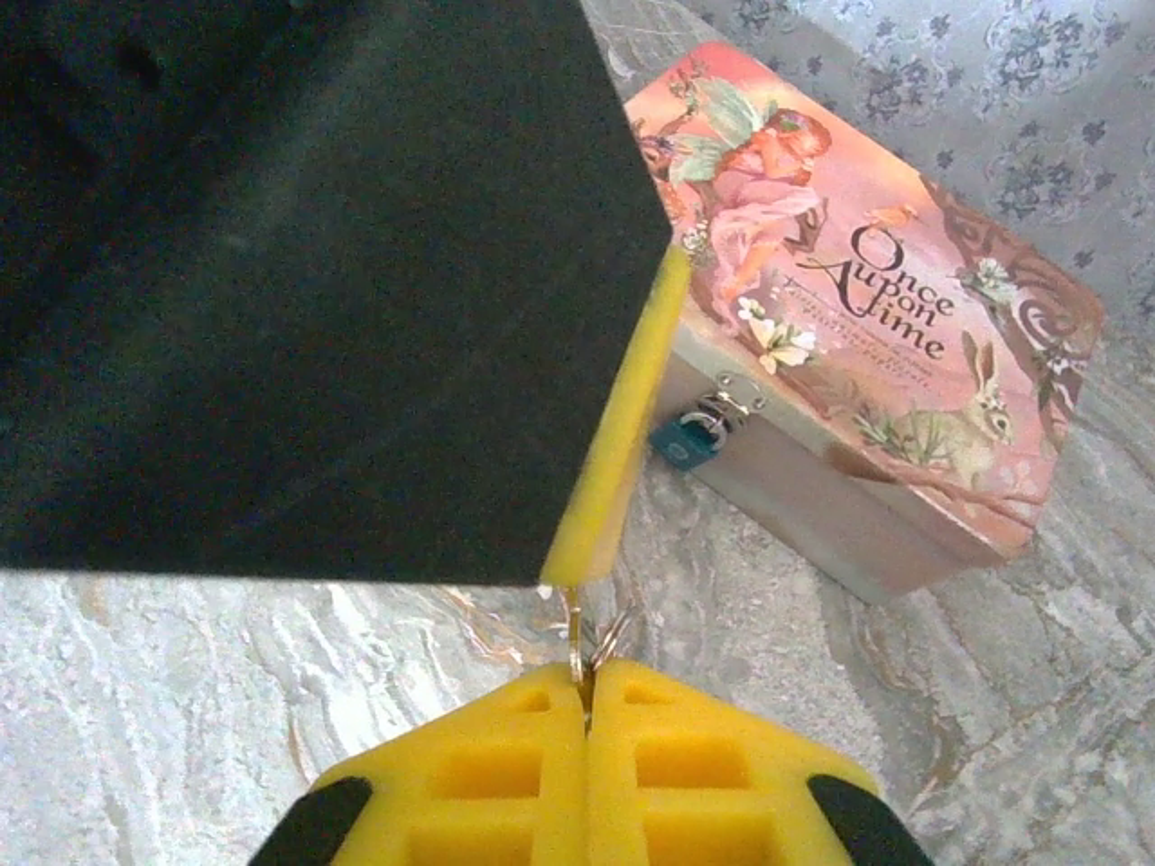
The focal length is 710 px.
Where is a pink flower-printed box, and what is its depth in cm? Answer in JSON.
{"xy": [899, 343], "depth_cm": 30.0}
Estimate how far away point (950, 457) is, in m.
0.276
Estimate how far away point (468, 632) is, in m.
0.285
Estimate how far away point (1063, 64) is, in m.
0.396
